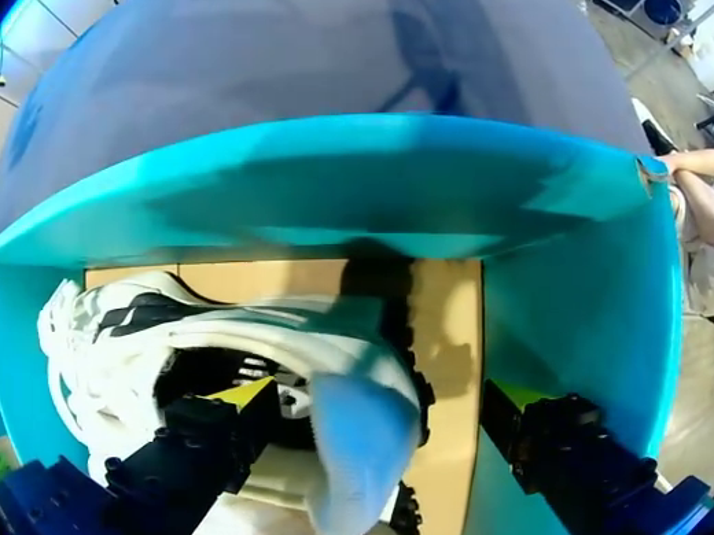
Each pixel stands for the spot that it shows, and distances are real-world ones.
Operator: Quick check: how far is the spot at pixel (503, 493) from the spot at pixel (558, 339)?
Robot: 4.2 inches
Operator: camera to the spot at pixel (356, 430) distance pls
Robot: 2.4 inches
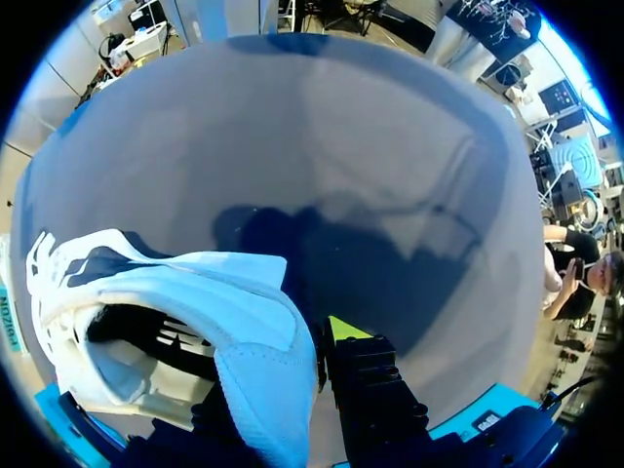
Operator: Quick check: how far is the spot at pixel (459, 324) from the spot at pixel (375, 319)?
Robot: 5.2 inches
Operator: camera to the spot at pixel (453, 212) distance pls
Robot: 7.9 inches
